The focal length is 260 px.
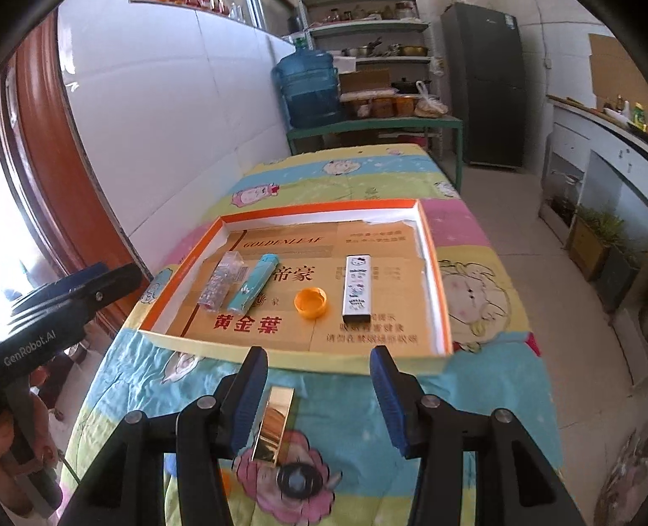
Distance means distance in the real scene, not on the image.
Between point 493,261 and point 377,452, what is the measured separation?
23.6 cm

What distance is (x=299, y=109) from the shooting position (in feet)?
3.463

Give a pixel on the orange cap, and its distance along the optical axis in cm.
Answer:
(311, 303), 24.6 cm

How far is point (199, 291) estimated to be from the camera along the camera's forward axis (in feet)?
0.968

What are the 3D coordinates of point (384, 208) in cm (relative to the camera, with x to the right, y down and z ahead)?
(8.1, -7.3, 33.3)

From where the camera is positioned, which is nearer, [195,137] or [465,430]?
[465,430]

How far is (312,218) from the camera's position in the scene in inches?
14.28

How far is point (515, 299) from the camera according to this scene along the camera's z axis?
207 millimetres

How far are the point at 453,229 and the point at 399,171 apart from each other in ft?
0.772

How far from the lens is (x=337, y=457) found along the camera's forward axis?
13.6cm

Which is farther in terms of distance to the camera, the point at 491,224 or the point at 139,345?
the point at 491,224

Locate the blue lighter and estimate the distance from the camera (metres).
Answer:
[252, 286], 0.265 metres

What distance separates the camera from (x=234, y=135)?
65.8cm

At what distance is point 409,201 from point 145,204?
0.423 metres

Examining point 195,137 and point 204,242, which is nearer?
point 204,242

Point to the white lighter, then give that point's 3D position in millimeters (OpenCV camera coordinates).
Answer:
(358, 287), at (32, 23, 238)

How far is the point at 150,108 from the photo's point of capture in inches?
13.37

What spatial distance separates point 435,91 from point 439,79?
130 millimetres

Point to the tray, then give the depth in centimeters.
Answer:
[432,261], 23.3 centimeters

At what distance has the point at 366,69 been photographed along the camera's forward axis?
68.50 inches

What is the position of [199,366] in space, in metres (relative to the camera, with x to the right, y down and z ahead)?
(-0.117, 0.095, 0.208)
